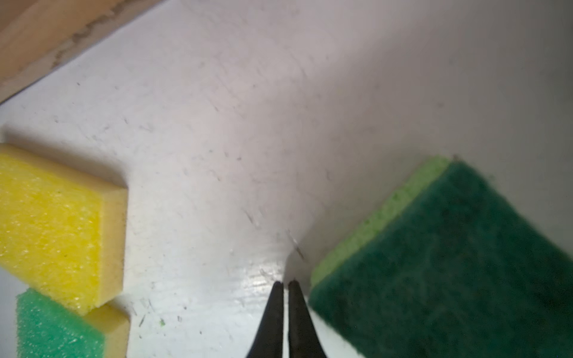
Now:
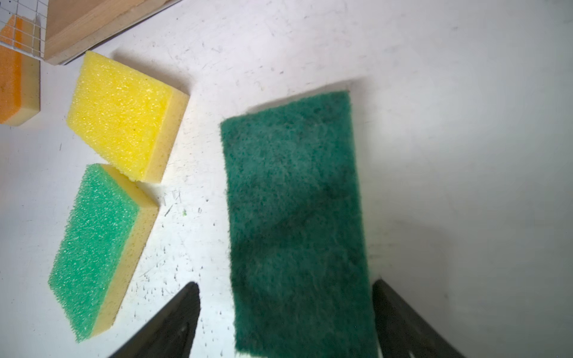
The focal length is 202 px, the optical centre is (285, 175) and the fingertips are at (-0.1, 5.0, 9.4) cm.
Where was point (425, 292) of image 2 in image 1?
out of view
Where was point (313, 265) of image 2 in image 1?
out of view
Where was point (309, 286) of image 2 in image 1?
out of view
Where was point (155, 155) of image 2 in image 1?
[105, 272]
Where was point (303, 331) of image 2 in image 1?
out of view
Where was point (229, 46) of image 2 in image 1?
[162, 124]
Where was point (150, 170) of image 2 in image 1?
[104, 289]
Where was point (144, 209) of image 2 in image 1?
[112, 334]
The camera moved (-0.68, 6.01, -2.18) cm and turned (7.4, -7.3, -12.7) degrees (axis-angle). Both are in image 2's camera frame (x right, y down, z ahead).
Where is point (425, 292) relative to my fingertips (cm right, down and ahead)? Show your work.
Same point in image 1: out of view, so can't triangulate
Estimated depth ≈ 8.9 cm
Right of the camera ≈ 6.2 cm
Down from the camera ≈ 4.9 cm
From the fingertips = (right, down, depth) − fingertips = (6.2, 4.9, 8.9) − (-0.1, 5.0, 9.4) = (6.3, -0.1, -0.5) cm
Between the fingers? no
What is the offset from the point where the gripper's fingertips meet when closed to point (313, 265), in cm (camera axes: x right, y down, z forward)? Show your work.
Same point in image 1: out of view, so can't triangulate
Estimated depth ≈ 8.9 cm
Right of the camera ≈ 1.2 cm
Down from the camera ≈ 3.7 cm
From the fingertips = (right, down, depth) − fingertips = (1.2, 3.7, 8.9) − (-0.1, 5.0, 9.4) = (1.3, -1.3, -0.5) cm
Between the fingers? maybe
